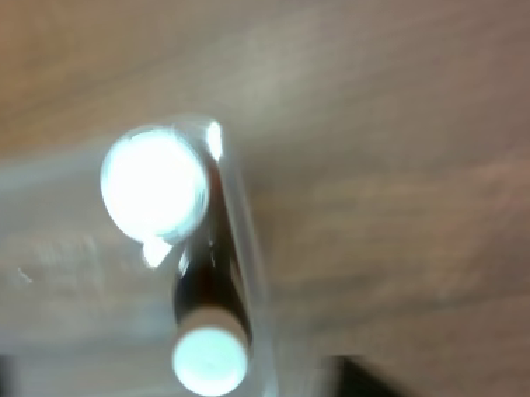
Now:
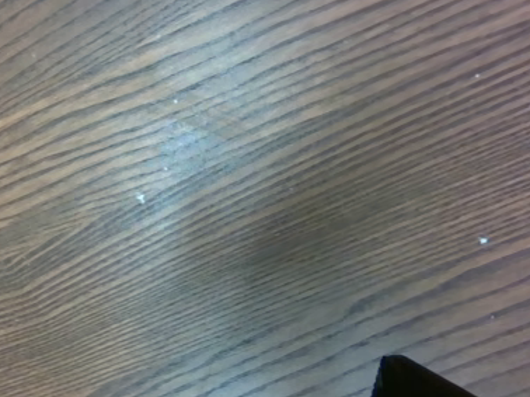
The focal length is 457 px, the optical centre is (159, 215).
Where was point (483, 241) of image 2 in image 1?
out of view
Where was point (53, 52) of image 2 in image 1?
[403, 141]
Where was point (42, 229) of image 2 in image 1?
[335, 293]
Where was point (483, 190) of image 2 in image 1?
out of view
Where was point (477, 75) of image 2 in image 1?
out of view
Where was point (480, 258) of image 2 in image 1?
out of view
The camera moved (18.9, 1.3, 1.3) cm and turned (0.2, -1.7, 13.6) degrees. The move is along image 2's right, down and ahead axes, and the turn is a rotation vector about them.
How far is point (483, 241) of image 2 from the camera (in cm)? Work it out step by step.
In image 1: out of view, so can't triangulate
Depth by eye ~ 21.8 cm
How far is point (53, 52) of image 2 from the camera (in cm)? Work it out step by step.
In image 1: (403, 141)
Lens distortion: small
Corrected for the turn = (403, 141) rotated by (-0.2, 1.7, -13.6) degrees = (396, 84)
Shift in x = 396 - 53 = 343 px
Pixels from centre = 396 - 159 = 237 px
Depth = (focal length * move right - pixels from centre * move ahead) / shift = (457 * 18.9 - 237 * 1.3) / 343 = (8637.3 - 308.1) / 343 = 8329.2 / 343 = 24.3 cm
